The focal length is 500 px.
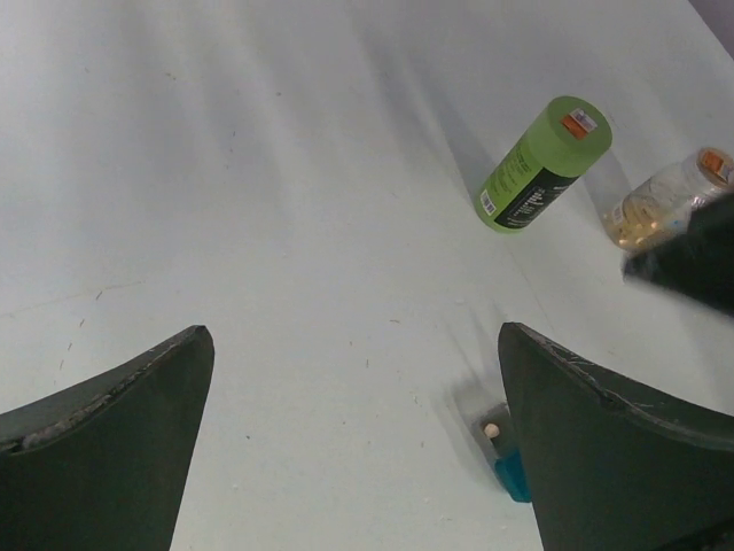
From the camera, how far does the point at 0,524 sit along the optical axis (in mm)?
63

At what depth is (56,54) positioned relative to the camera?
14.48 inches

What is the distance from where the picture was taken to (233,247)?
340 millimetres

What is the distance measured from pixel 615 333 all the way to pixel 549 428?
324 millimetres

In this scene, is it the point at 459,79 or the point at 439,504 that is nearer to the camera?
the point at 439,504

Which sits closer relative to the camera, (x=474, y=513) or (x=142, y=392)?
(x=142, y=392)

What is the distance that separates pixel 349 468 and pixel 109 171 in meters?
0.257

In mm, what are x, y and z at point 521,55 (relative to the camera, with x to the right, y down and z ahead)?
(159, -227, 510)

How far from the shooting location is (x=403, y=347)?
0.342 meters

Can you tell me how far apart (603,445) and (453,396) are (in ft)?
0.841

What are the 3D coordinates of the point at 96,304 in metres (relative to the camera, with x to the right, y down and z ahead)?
(-0.167, 0.018, 0.300)

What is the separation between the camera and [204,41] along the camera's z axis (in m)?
0.410

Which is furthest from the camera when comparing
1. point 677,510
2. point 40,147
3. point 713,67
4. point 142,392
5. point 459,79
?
point 713,67

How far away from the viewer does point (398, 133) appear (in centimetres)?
42.2

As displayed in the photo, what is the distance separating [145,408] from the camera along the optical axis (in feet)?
0.339

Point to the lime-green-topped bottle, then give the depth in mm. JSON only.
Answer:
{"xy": [541, 168], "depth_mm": 333}

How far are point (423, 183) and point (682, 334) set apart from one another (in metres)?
0.250

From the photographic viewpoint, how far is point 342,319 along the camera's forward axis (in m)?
0.339
